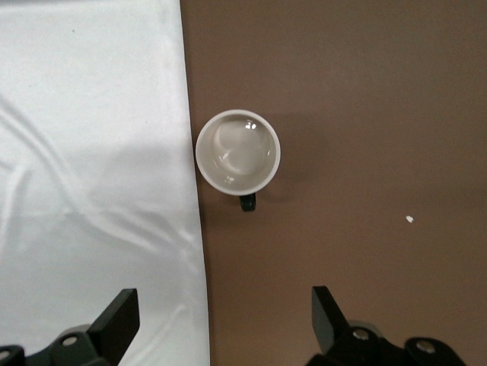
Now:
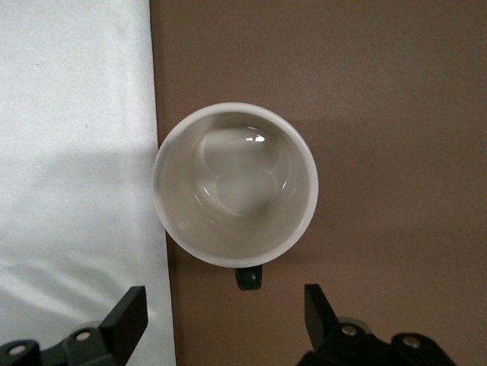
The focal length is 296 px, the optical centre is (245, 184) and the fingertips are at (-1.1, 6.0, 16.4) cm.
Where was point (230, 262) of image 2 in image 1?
[237, 192]
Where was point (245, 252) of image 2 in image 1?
[245, 187]
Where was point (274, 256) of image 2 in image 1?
[260, 187]
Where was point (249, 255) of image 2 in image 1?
[247, 188]
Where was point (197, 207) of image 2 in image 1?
[216, 169]
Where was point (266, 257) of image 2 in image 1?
[255, 189]
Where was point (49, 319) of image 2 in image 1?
[124, 245]
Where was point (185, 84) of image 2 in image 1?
[206, 95]
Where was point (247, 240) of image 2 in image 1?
[246, 183]
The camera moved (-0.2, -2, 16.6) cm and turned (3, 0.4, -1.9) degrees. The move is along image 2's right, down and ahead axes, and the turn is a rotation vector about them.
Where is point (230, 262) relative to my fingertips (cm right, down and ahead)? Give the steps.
Same point in image 1: (237, 192)
Lens distortion: small
With the camera's turn undone = (237, 192) rotated by (-3, -0.4, 1.9) degrees = (234, 207)
Parallax in y = 207 − 262 = -55 px
Pixels from centre = 207 − 184 = 23 px
Depth = (focal length × move down − pixels from centre × move ahead) ÷ parallax = (296 × (-2) − 23 × 16.6) ÷ (-55) = (-592 − 381.8) ÷ (-55) = -973.8 ÷ (-55) = 17.7 cm
Right of the camera = (x − centre x) × depth ÷ focal length = (230 − 245) × 17.7 ÷ 296 = -0.9 cm
Down from the camera = (y − centre y) × depth ÷ focal length = (262 − 184) × 17.7 ÷ 296 = 4.7 cm
Offset = (right, down, depth) − fingertips = (-0.9, 4.7, 17.7) − (-1.1, 6.0, 16.4) = (0.2, -1.3, 1.3) cm
If I closed now, would that point be between the fingertips? maybe
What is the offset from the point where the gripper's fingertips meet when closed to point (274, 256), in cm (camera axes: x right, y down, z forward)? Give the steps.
Same point in image 1: (260, 187)
Lens distortion: small
With the camera's turn undone = (260, 187) rotated by (-3, -0.4, 1.9) degrees = (258, 203)
Parallax in y = 203 − 256 = -53 px
Pixels from centre = 203 − 184 = 19 px
Depth = (focal length × move down − pixels from centre × move ahead) ÷ parallax = (296 × (-2) − 19 × 16.6) ÷ (-53) = (-592 − 315.4) ÷ (-53) = -907.4 ÷ (-53) = 17.1 cm
Right of the camera = (x − centre x) × depth ÷ focal length = (274 − 245) × 17.1 ÷ 296 = 1.7 cm
Down from the camera = (y − centre y) × depth ÷ focal length = (256 − 184) × 17.1 ÷ 296 = 4.2 cm
Offset = (right, down, depth) − fingertips = (1.7, 4.2, 17.1) − (-1.1, 6.0, 16.4) = (2.8, -1.8, 0.7) cm
If I closed now, would that point be between the fingertips? maybe
